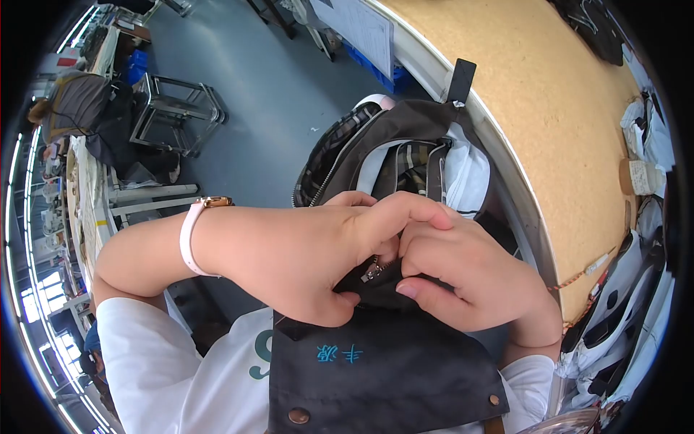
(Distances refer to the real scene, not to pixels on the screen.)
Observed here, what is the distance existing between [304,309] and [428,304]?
8.2 cm

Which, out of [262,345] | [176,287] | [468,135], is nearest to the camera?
[262,345]

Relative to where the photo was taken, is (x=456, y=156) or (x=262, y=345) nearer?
(x=262, y=345)

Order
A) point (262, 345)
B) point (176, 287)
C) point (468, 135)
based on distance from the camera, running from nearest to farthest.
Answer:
1. point (262, 345)
2. point (468, 135)
3. point (176, 287)

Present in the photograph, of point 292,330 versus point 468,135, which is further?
point 468,135

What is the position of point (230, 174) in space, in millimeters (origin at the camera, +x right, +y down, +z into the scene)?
(-623, -269, 1133)

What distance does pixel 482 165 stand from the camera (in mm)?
224

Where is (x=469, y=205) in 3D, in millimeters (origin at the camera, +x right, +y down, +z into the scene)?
(139, -19, 213)

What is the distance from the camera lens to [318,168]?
28.8 cm

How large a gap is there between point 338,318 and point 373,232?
5.7cm

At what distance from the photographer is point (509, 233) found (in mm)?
381

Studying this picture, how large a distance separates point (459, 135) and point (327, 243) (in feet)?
0.81

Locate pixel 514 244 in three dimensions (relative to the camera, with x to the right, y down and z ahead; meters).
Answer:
(0.380, 0.050, 0.379)

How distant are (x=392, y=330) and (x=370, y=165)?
0.17 meters

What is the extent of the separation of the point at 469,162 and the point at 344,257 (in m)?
0.23

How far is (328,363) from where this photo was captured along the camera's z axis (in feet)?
0.50

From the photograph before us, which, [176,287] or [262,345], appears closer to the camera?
[262,345]

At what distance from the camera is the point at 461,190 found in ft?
0.76

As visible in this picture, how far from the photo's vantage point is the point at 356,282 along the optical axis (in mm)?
153

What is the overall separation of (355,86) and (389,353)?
1024 millimetres

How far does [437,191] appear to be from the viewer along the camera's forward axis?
20.4 centimetres

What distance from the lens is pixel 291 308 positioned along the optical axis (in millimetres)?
111

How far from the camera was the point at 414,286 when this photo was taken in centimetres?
13.9
